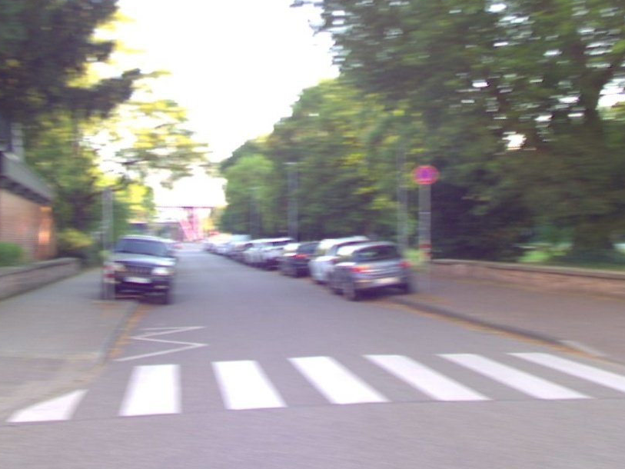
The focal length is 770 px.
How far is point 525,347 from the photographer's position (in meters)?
11.3

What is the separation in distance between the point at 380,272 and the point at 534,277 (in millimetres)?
3783

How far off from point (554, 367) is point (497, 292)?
34.6 feet

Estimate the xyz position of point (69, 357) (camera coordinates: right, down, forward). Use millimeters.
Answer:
(-3208, 1573, 9863)

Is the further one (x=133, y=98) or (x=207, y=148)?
(x=207, y=148)

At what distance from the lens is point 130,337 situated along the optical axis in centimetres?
1290

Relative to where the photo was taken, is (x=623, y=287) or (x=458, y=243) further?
(x=458, y=243)

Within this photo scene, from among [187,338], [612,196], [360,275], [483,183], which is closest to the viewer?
[187,338]

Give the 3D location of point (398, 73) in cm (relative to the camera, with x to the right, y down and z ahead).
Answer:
(244, -455, 2266)

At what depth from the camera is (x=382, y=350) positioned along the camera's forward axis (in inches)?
424

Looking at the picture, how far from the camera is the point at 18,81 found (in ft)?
58.4

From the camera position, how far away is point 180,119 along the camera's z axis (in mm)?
41594

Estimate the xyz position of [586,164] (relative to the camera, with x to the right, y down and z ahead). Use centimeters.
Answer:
(611, -153, 1795)

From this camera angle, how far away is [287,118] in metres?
58.5

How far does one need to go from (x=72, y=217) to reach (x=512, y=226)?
27.6m

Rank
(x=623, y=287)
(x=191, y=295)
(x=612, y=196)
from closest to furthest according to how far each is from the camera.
(x=623, y=287) < (x=612, y=196) < (x=191, y=295)

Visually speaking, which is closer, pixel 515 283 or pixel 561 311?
pixel 561 311

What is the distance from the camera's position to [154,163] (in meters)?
47.5

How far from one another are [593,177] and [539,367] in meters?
9.69

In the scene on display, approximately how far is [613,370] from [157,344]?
6453mm

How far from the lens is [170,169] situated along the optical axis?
3865 cm

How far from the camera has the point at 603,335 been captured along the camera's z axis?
11802 millimetres

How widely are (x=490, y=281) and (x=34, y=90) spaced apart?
14091 millimetres
